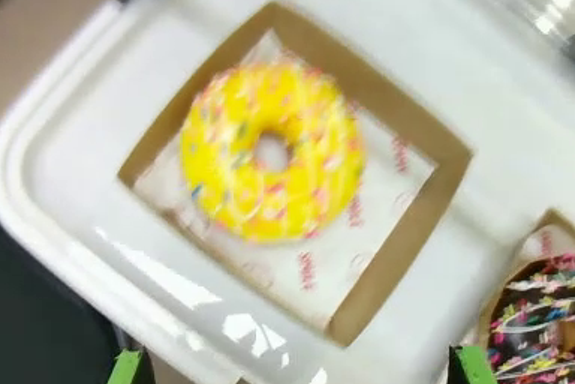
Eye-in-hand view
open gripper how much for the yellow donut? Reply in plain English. 8.9 cm or so.
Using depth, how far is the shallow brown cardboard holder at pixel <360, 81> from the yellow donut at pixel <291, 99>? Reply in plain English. I get 5.1 cm.
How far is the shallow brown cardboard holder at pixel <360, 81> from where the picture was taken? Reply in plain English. Depth: 29.7 cm.
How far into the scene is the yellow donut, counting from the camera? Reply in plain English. I'd estimate 26.3 cm.
